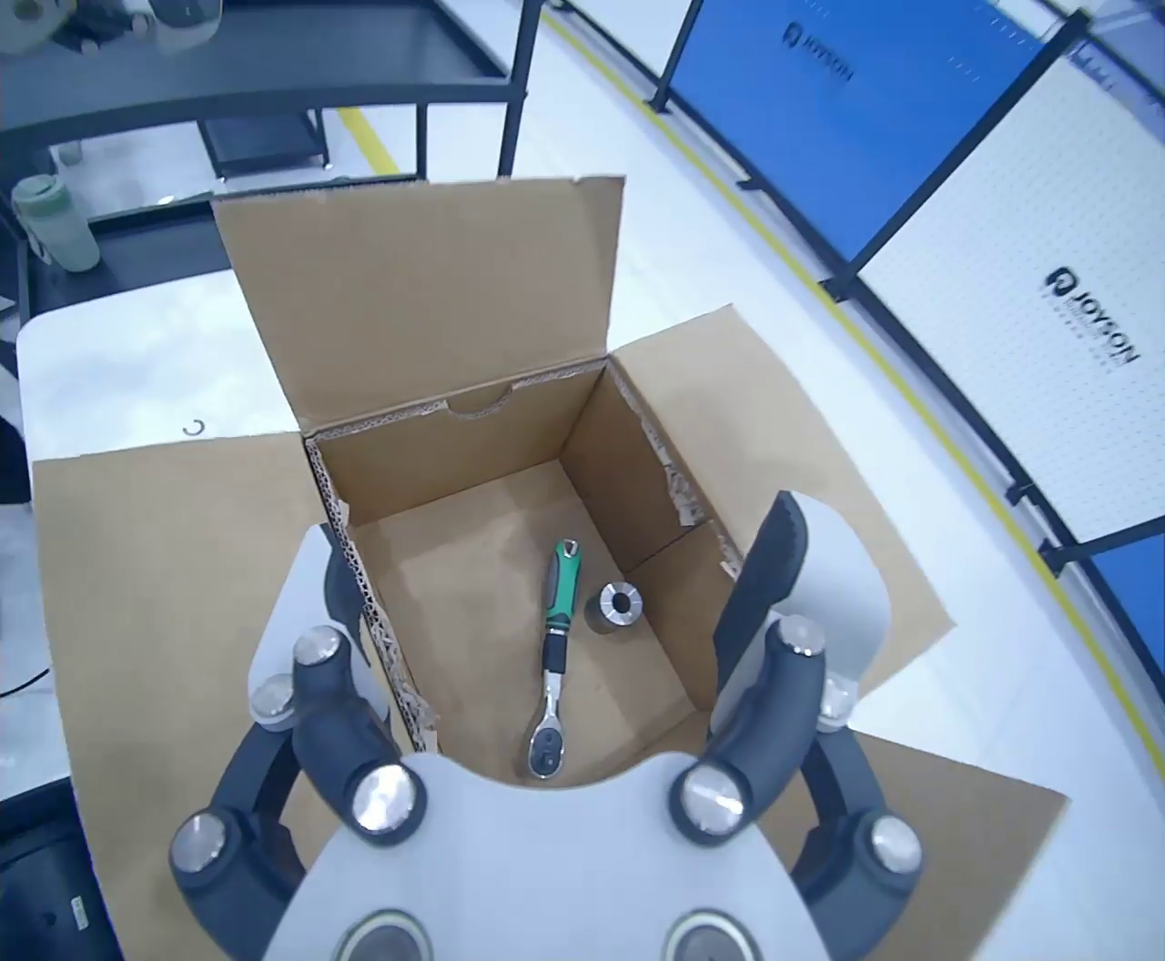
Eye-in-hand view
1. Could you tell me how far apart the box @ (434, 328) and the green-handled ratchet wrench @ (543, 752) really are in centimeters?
32.2 centimeters
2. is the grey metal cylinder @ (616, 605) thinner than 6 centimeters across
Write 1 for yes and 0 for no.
1
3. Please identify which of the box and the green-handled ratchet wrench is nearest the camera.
The box
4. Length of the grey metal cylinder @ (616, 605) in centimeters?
5.4 centimeters
